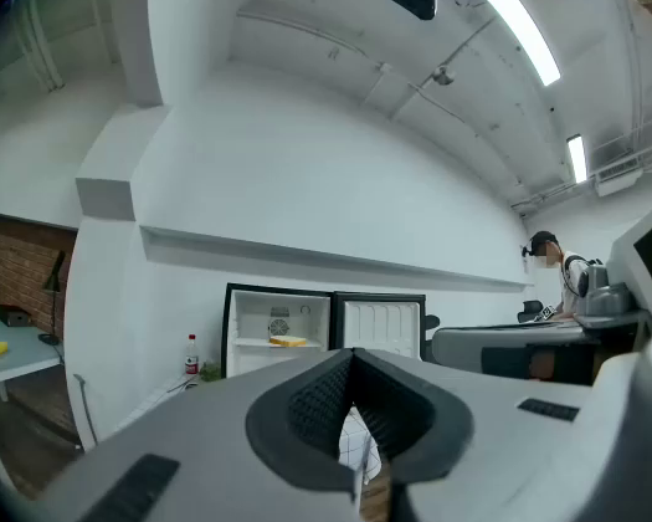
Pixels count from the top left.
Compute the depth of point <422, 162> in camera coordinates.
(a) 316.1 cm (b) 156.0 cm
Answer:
(b)
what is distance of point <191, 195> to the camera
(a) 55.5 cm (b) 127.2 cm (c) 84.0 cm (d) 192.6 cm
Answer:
(c)
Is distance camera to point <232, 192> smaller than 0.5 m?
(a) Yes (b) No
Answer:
(b)
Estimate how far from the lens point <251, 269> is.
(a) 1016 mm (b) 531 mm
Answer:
(a)
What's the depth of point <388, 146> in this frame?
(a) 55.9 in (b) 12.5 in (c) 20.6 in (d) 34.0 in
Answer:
(a)
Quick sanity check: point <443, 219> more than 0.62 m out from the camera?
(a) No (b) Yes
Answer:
(b)
